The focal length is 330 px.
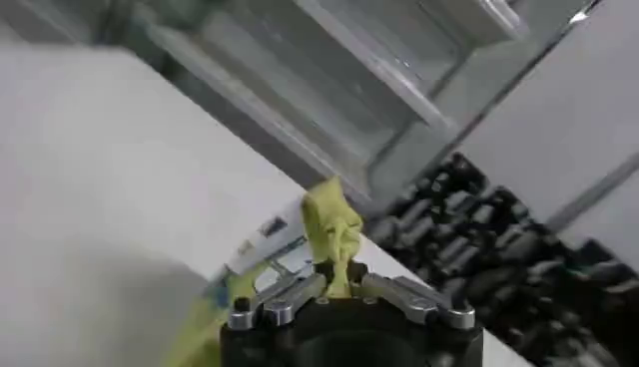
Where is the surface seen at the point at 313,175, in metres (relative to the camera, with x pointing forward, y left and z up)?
(1.468, 0.033, 0.056)

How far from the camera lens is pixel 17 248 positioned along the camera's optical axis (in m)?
0.231

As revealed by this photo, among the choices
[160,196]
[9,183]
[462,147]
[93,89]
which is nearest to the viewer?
[9,183]

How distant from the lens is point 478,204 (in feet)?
4.230

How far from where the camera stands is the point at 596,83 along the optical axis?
60.76 inches

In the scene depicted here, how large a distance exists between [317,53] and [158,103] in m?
0.933

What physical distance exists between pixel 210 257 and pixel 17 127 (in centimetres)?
21.8

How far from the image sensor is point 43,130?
12.84 inches

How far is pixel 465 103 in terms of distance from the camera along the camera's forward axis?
41.85 inches

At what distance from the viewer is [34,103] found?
1.136 ft

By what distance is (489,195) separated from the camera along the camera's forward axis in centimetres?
127.9

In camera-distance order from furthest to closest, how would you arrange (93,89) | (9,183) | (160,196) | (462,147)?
1. (462,147)
2. (93,89)
3. (160,196)
4. (9,183)

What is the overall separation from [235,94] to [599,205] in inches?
77.36

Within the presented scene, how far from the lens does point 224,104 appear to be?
137.0 cm

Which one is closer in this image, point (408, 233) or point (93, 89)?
point (93, 89)

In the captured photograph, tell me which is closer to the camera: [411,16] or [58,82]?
[58,82]

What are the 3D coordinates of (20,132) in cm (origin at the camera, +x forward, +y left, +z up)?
(30.6, 28.0, 5.2)

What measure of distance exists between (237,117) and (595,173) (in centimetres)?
182.8

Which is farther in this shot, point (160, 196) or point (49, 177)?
point (160, 196)

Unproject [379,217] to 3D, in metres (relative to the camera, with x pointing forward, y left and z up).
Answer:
(1.051, -0.189, -0.096)

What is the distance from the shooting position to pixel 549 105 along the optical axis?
1579mm

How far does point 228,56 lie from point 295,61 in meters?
0.265

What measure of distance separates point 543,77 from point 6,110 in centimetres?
187.0
